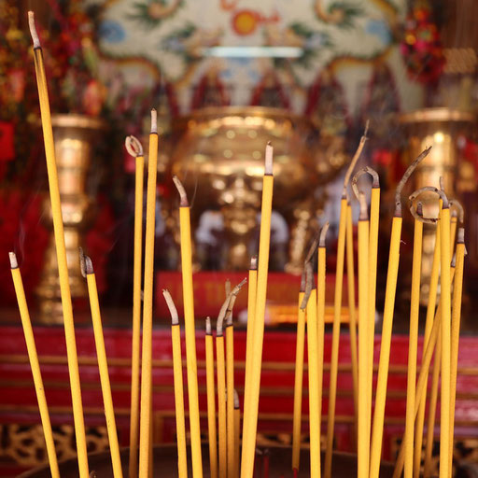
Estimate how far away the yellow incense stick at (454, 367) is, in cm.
34.4
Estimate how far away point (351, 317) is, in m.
0.456
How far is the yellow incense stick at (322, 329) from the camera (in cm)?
37.5
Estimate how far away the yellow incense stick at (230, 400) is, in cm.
36.8
